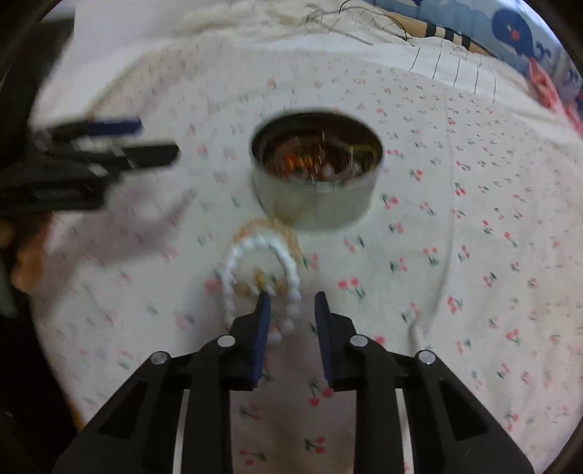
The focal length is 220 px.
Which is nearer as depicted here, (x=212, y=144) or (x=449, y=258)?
(x=449, y=258)

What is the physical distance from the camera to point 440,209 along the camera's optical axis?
150 mm

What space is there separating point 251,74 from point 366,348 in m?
0.40

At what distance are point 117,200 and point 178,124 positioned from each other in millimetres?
132

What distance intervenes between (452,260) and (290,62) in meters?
0.43

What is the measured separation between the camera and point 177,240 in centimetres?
16.2

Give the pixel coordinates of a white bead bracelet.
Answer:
[261, 276]

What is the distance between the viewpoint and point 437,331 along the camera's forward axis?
0.11 metres

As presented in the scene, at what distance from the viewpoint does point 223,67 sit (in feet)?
1.06

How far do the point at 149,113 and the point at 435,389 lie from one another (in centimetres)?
46.3

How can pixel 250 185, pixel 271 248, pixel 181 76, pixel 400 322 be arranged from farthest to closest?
pixel 181 76, pixel 250 185, pixel 271 248, pixel 400 322

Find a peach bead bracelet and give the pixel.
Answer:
[271, 227]

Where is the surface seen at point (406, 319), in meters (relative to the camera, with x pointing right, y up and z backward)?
(0.071, -0.047, -0.122)

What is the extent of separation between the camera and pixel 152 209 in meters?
0.18

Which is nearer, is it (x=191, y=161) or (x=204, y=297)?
(x=204, y=297)

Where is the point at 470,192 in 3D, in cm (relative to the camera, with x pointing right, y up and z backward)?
(16.4, 4.8, -15.6)

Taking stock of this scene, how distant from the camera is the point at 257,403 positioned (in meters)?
0.10

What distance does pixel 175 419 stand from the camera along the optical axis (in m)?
0.05

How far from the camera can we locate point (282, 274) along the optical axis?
14.6 centimetres
